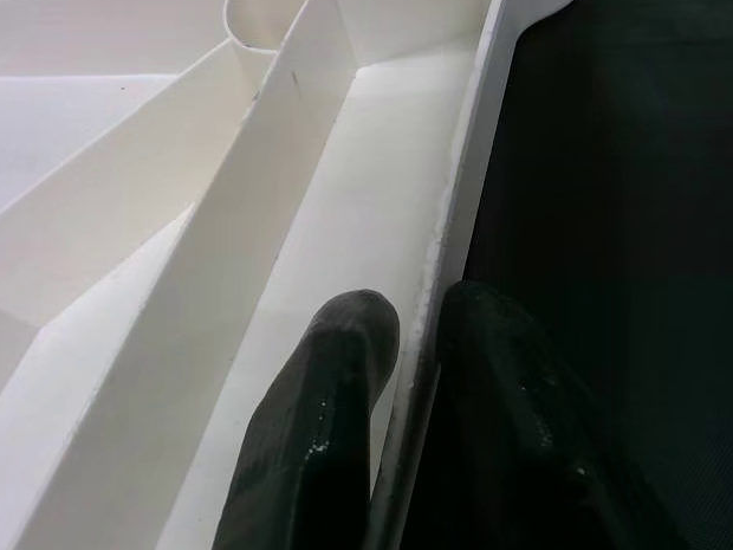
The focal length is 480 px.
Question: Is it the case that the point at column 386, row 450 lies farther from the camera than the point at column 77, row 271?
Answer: no

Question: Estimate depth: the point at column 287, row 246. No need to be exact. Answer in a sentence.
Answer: It's roughly 167 mm from the lens.

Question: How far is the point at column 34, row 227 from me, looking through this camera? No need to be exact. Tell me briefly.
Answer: Close to 173 mm.

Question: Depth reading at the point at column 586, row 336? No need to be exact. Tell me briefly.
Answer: Looks like 127 mm.

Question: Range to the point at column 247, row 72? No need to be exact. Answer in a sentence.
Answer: I'd estimate 189 mm.

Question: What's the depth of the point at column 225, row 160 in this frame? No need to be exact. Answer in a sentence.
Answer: The camera is 146 mm from the point at column 225, row 160.

